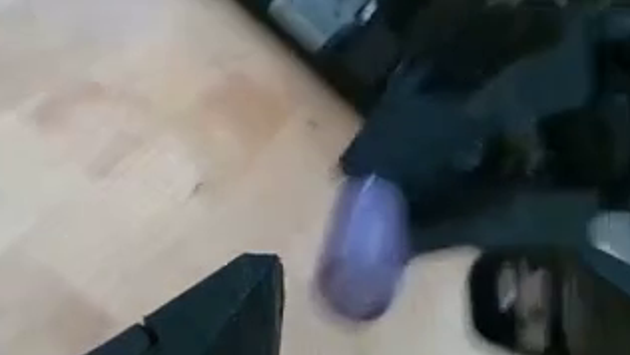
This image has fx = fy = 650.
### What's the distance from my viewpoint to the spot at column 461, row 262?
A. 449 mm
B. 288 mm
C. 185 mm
A. 449 mm

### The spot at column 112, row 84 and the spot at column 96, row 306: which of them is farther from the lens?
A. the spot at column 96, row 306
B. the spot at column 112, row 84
B. the spot at column 112, row 84

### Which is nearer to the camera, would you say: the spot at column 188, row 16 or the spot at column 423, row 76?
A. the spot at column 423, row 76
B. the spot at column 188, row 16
A. the spot at column 423, row 76

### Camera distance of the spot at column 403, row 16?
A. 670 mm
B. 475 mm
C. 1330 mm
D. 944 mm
B. 475 mm

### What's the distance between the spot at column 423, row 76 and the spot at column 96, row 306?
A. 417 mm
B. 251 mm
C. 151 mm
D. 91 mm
C. 151 mm

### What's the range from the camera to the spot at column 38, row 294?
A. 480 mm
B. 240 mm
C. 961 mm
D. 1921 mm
B. 240 mm

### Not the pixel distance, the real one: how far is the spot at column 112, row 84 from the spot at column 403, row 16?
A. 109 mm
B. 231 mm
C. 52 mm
B. 231 mm

